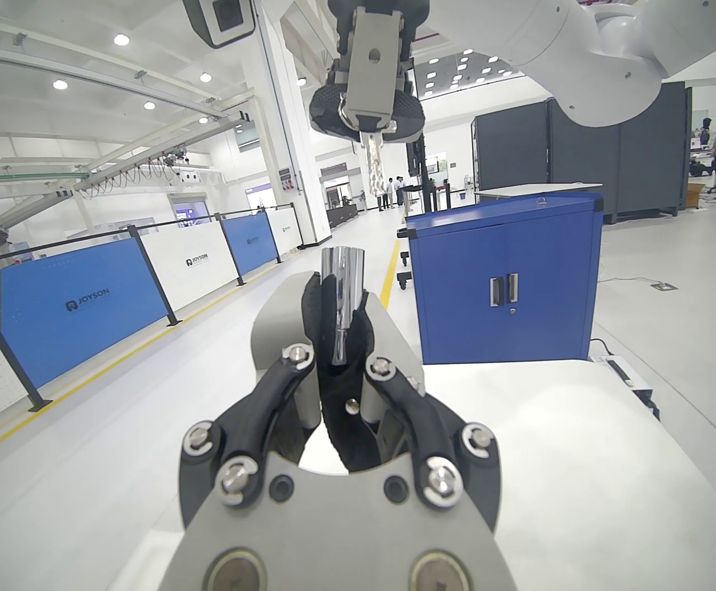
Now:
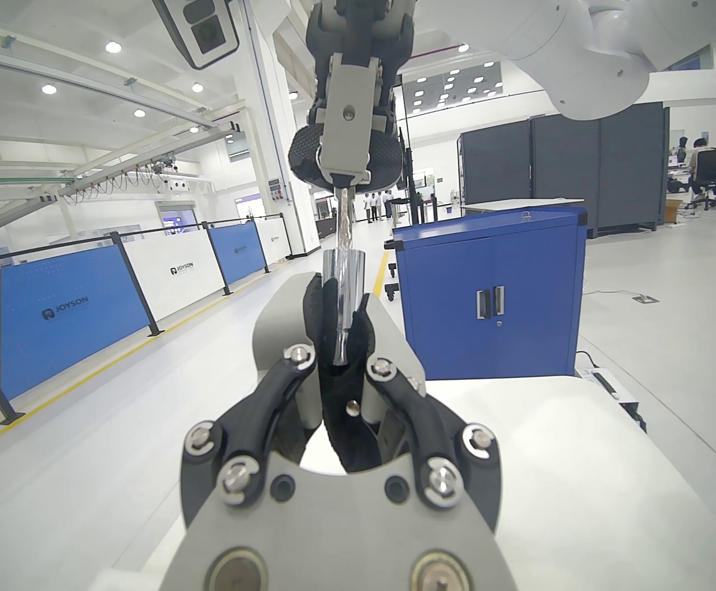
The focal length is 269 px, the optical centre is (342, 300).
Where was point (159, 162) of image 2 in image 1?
[170, 154]
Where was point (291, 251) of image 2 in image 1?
[302, 240]
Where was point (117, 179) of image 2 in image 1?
[131, 172]
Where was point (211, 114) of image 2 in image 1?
[220, 104]
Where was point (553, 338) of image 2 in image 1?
[567, 325]
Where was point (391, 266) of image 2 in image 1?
[404, 255]
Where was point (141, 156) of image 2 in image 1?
[153, 149]
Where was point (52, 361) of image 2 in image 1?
[77, 351]
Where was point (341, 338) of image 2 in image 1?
moved
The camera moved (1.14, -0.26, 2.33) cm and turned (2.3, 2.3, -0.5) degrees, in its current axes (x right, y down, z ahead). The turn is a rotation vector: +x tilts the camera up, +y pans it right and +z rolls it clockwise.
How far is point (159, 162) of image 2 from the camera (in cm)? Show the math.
Same point in image 1: (170, 154)
Lens distortion: too large to triangulate
Depth ≈ 563.7 cm
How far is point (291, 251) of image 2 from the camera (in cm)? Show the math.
Same point in image 1: (302, 240)
Lens distortion: small
Corrected for the turn = (302, 240) rotated by (-2.3, -2.3, 0.5) degrees = (292, 250)
Disparity in x = 292 - 291 = 1 px, too small to triangulate
Depth ≈ 638.1 cm
